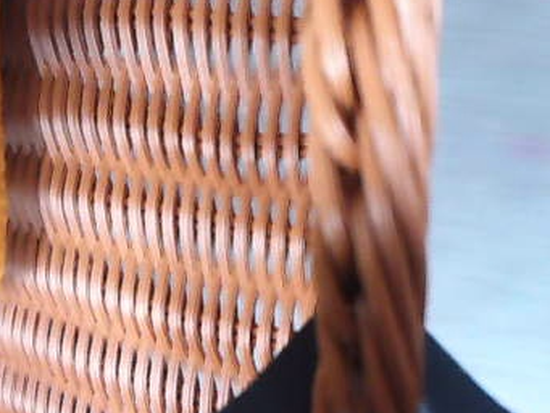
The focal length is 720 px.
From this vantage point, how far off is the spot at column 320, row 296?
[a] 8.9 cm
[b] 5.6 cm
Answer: a
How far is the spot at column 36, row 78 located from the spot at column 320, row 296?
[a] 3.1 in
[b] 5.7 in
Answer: b
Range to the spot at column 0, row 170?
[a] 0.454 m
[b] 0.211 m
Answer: b
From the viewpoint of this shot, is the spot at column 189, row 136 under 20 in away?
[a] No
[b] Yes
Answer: b
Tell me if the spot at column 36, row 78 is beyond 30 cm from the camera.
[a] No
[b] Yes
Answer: a
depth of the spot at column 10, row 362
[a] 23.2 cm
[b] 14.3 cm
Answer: a
